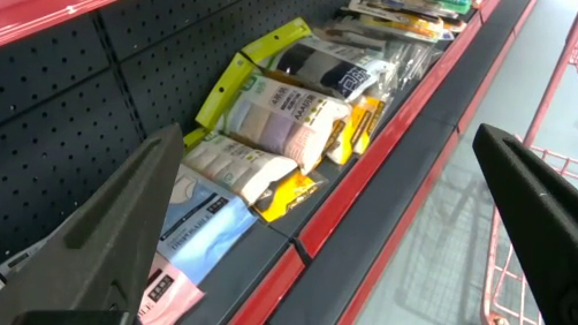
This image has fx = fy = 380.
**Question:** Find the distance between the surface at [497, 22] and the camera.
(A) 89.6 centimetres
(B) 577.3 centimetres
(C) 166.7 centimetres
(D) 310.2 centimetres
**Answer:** C

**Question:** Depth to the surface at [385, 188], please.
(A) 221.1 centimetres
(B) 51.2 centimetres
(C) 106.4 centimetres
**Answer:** C

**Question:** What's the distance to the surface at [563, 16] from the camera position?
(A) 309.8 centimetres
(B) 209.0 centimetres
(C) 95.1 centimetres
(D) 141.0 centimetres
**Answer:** B

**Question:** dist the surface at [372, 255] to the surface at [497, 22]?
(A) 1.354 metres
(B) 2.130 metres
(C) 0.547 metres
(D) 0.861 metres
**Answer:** A

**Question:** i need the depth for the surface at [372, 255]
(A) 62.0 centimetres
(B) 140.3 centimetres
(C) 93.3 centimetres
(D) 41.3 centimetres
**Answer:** C

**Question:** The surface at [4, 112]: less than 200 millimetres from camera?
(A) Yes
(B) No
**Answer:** B

